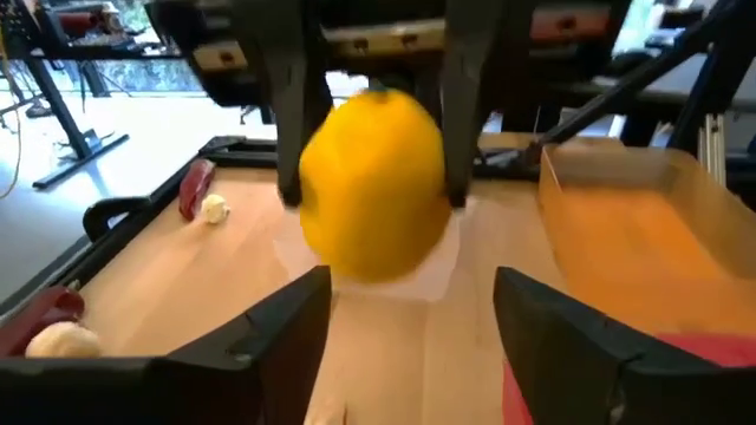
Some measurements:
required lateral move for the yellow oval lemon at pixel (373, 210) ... left
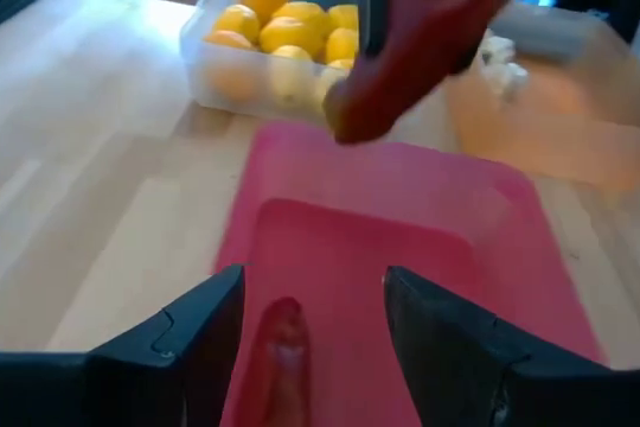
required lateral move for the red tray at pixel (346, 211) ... right
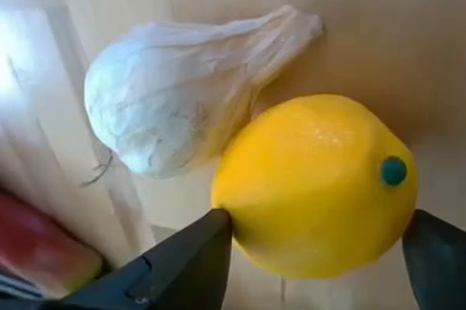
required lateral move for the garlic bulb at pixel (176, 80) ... left
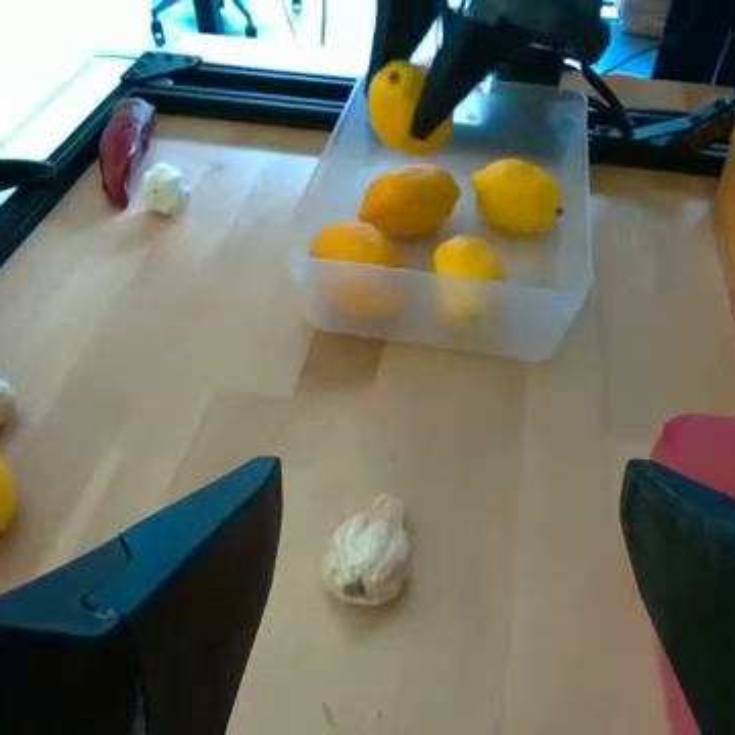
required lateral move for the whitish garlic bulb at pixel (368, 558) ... left
